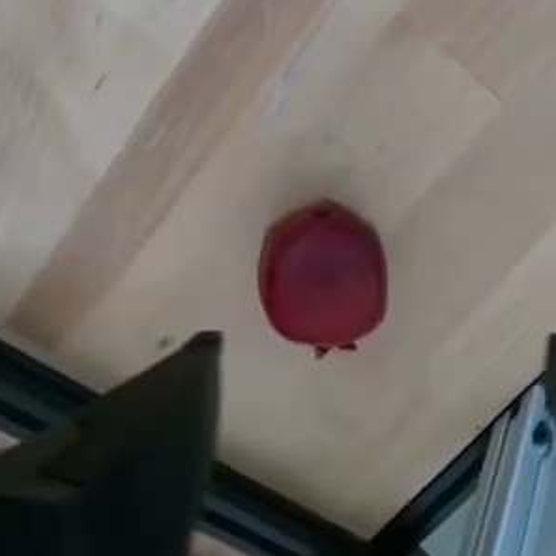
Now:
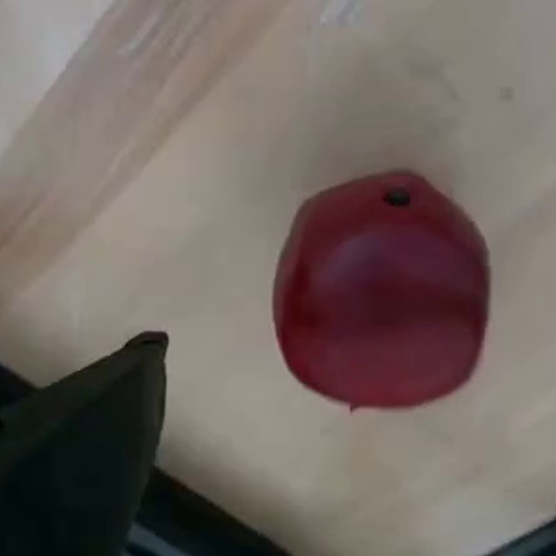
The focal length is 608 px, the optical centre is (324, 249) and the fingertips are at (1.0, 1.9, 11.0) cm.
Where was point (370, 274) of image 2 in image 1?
[312, 261]
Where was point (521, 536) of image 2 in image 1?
[455, 458]
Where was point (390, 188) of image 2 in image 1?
[316, 208]
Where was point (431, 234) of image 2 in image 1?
[344, 232]
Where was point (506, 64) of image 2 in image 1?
[378, 131]
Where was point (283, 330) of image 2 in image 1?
[267, 305]
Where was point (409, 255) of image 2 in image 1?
[332, 245]
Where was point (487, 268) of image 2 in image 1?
[380, 246]
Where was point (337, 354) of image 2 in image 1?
[301, 313]
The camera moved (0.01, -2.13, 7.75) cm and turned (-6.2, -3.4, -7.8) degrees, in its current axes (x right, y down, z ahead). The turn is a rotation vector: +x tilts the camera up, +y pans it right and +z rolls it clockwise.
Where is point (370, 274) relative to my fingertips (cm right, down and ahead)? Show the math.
Match in image 1: (312, 261)
Lens distortion: small
Without the rotation = (312, 261) rotated by (6.2, 3.4, 7.8) degrees = (351, 196)
Shift in y = 196 - 274 = -78 px
Pixels from centre = 196 - 249 = -53 px
Depth = (focal length * move down - pixels from centre * move ahead) / shift = (608 * (-2.13) - (-53) * 7.75) / (-78) = (-1295.04 - (-410.75)) / (-78) = -884.29 / (-78) = 11.3 cm
Right of the camera = (x - centre x) * depth / focal length = (370 - 324) * 11.3 / 608 = 0.9 cm
Down from the camera = (y - centre y) * depth / focal length = (274 - 249) * 11.3 / 608 = 0.5 cm
Offset = (right, down, depth) - fingertips = (0.9, 0.5, 11.3) - (1.0, 1.9, 11.0) = (-0.1, -1.4, 0.3) cm
Is that point where the fingertips would close? maybe
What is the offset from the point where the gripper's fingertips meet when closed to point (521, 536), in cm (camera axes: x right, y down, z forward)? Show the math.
Match in image 1: (455, 458)
Lens distortion: small
Without the rotation = (455, 458) rotated by (6.2, 3.4, 7.8) degrees = (464, 407)
Shift in y = 407 - 536 = -129 px
Pixels from centre = 407 - 249 = 158 px
Depth = (focal length * move down - pixels from centre * move ahead) / shift = (608 * (-2.13) - 158 * 7.75) / (-129) = (-1295.04 - 1224.5) / (-129) = -2519.54 / (-129) = 19.5 cm
Right of the camera = (x - centre x) * depth / focal length = (521 - 324) * 19.5 / 608 = 6.3 cm
Down from the camera = (y - centre y) * depth / focal length = (536 - 249) * 19.5 / 608 = 9.2 cm
Offset = (right, down, depth) - fingertips = (6.3, 9.2, 19.5) - (1.0, 1.9, 11.0) = (5.3, 7.3, 8.5) cm
Is that point where the fingertips would close? no
